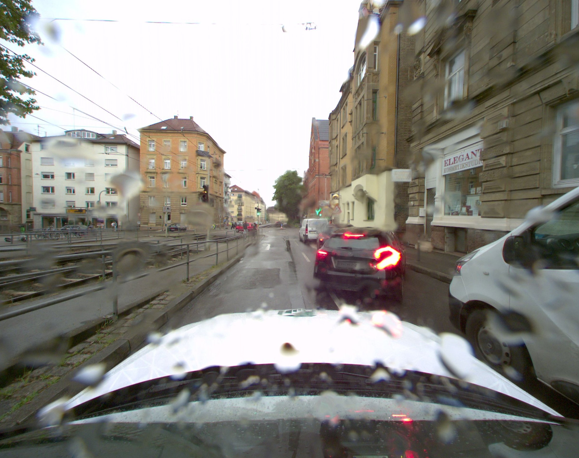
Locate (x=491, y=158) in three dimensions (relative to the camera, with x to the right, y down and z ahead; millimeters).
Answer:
(6275, -2150, 7035)

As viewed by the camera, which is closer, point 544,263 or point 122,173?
point 544,263

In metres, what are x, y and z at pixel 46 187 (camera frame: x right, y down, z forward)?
(-47.76, -8.09, 46.31)

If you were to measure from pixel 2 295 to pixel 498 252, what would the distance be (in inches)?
377

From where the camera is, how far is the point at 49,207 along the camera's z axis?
46.5m

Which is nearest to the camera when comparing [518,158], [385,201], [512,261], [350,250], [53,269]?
[512,261]

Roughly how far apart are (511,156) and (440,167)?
3226 millimetres

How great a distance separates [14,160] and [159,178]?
91.0 feet

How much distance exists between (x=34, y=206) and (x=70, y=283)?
194 feet

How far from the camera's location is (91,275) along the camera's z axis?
784 cm

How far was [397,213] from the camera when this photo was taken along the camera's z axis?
1492cm

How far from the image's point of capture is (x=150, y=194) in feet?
153

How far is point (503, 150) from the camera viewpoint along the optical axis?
21.7 feet

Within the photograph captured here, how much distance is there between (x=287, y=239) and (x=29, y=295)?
1676 cm

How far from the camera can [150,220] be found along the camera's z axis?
155ft

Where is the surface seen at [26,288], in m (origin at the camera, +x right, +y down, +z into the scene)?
(-6.90, 1.52, 6.26)

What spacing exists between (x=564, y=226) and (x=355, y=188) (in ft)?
57.8

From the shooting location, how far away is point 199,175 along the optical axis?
46073 millimetres

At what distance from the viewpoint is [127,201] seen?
47294 mm

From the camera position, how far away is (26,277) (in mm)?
7146

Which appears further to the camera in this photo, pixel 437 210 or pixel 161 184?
pixel 161 184

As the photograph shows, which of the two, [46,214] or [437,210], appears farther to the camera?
[46,214]

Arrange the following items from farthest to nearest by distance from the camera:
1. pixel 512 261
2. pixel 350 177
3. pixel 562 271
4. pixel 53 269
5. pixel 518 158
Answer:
pixel 350 177
pixel 53 269
pixel 518 158
pixel 512 261
pixel 562 271
